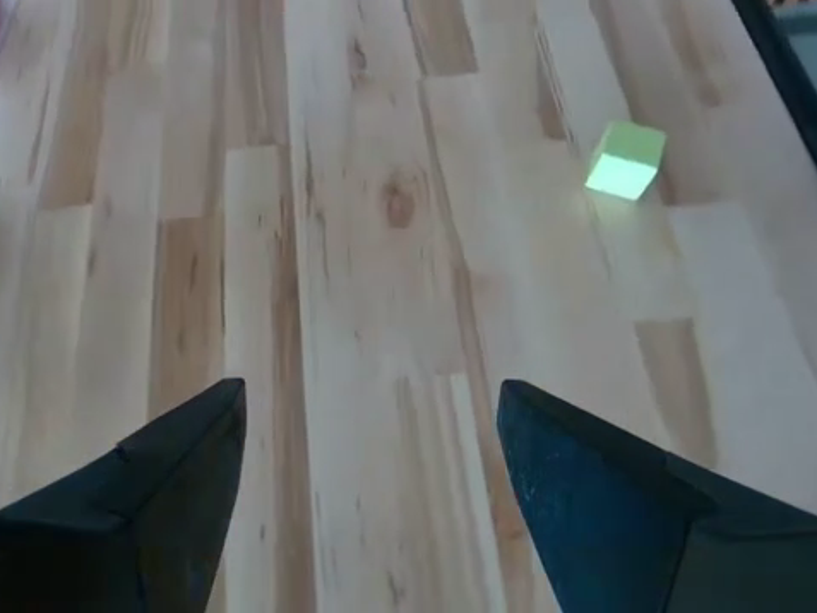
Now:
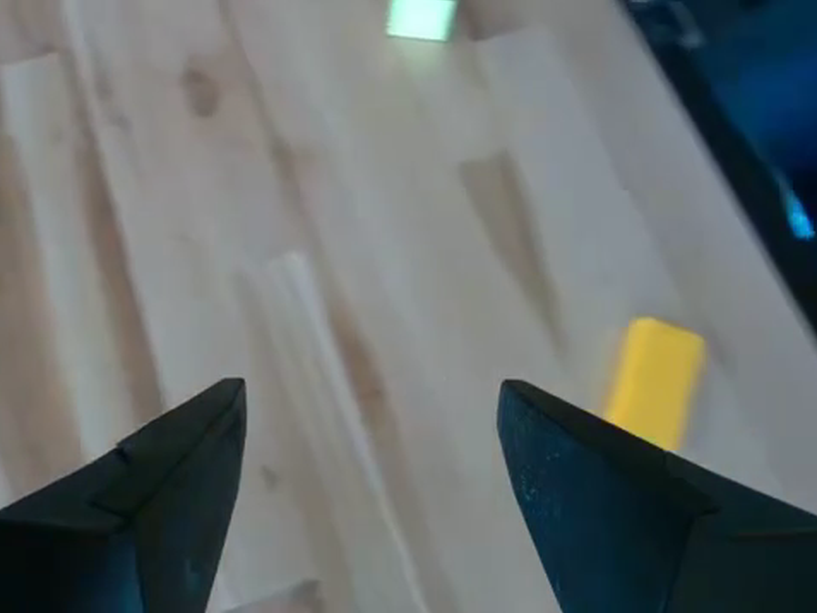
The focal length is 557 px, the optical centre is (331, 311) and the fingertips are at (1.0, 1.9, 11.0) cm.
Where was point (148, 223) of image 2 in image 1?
[325, 315]
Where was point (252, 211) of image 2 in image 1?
[424, 323]
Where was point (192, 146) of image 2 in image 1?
[380, 253]
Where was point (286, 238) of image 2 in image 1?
[452, 356]
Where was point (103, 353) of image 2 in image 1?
[262, 430]
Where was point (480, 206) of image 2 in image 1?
[653, 365]
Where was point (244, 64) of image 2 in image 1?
[440, 188]
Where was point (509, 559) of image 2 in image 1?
out of view
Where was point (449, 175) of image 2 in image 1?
[624, 328]
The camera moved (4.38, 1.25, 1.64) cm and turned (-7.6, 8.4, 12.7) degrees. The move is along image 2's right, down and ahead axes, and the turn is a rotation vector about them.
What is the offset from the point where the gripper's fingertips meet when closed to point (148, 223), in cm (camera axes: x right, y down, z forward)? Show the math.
In image 1: (325, 315)
Lens distortion: small
With the camera's turn undone = (325, 315) rotated by (7.6, -8.4, -12.7) degrees = (236, 251)
Disparity in x = 236 - 148 = 88 px
Pixels from centre = 236 - 331 = -95 px
Depth = (focal length * move right - pixels from centre * move ahead) / disparity = (557 * 4.38 - (-95) * 1.64) / 88 = (2439.66 - (-155.8)) / 88 = 2595.46 / 88 = 29.5 cm
Right of the camera = (x - centre x) * depth / focal length = (148 - 331) * 29.5 / 557 = -9.7 cm
Down from the camera = (y - centre y) * depth / focal length = (223 - 311) * 29.5 / 557 = -4.7 cm
Offset = (right, down, depth) - fingertips = (-9.7, -4.7, 29.5) - (1.0, 1.9, 11.0) = (-10.7, -6.6, 18.5) cm
Between the fingers? no
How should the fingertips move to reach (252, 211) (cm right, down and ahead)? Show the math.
In image 1: (424, 323)
Lens distortion: small
With the camera's turn undone = (424, 323) rotated by (7.6, -8.4, -12.7) degrees = (335, 238)
Disparity in x = 335 - 252 = 83 px
Pixels from centre = 335 - 331 = 4 px
Depth = (focal length * move right - pixels from centre * move ahead) / disparity = (557 * 4.38 - 4 * 1.64) / 83 = (2439.66 - 6.56) / 83 = 2433.1 / 83 = 29.3 cm
Right of the camera = (x - centre x) * depth / focal length = (252 - 331) * 29.3 / 557 = -4.2 cm
Down from the camera = (y - centre y) * depth / focal length = (211 - 311) * 29.3 / 557 = -5.3 cm
Offset = (right, down, depth) - fingertips = (-4.2, -5.3, 29.3) - (1.0, 1.9, 11.0) = (-5.2, -7.2, 18.3) cm
Between the fingers? no
